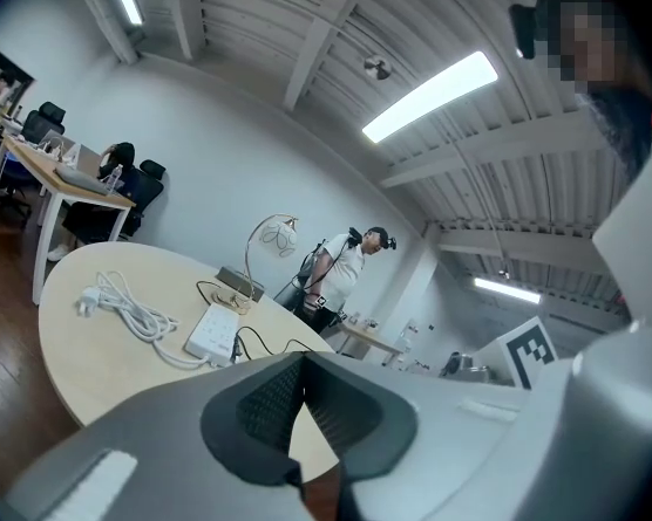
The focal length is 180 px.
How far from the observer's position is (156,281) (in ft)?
1.20

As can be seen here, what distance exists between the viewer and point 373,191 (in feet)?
8.57

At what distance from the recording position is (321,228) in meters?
2.33

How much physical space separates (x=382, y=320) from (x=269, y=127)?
3335mm

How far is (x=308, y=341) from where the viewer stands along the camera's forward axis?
26.87 inches

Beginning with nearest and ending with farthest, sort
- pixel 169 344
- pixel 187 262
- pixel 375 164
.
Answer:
pixel 169 344 < pixel 187 262 < pixel 375 164

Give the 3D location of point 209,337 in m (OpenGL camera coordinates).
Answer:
(-0.231, -0.154, -0.290)

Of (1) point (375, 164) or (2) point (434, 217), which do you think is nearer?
(1) point (375, 164)

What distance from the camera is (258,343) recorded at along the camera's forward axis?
44.0 cm

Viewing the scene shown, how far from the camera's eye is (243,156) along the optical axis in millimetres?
1776

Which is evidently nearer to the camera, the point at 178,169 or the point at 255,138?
the point at 178,169

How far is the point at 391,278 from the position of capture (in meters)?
3.06

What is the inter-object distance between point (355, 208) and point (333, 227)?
1.501 ft

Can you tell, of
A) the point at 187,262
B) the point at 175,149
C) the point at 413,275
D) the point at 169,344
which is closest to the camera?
the point at 169,344

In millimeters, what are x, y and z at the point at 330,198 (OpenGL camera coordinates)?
(62, 833, -2318)

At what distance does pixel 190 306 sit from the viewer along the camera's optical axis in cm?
38.6

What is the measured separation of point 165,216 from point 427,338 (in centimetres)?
535.4

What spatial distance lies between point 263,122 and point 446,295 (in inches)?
193.79

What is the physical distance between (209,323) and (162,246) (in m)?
1.93

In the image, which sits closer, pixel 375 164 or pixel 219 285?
pixel 219 285

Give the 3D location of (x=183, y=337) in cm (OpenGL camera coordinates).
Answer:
(-28.2, -15.3, -26.9)

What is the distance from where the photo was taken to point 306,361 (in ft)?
0.32

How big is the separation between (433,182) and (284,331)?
288.9cm
